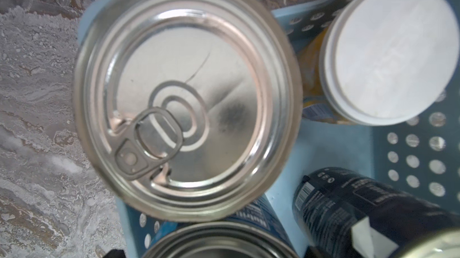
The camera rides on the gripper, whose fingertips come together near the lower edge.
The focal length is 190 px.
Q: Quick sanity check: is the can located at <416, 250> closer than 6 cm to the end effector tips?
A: No.
